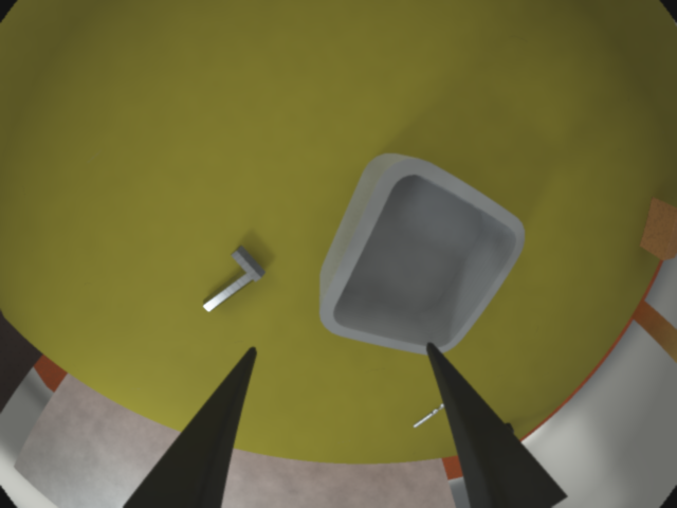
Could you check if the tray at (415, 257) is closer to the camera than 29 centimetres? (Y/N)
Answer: Y
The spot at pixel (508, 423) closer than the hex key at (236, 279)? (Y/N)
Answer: N
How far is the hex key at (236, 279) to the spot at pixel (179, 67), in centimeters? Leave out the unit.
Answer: 13.3
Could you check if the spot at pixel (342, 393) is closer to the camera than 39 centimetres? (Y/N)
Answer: Y
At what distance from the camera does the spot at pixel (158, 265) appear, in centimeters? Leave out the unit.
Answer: 14.7
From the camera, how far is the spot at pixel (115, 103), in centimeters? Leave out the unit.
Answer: 9.7
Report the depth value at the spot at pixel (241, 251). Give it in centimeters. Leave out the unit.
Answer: 13.9
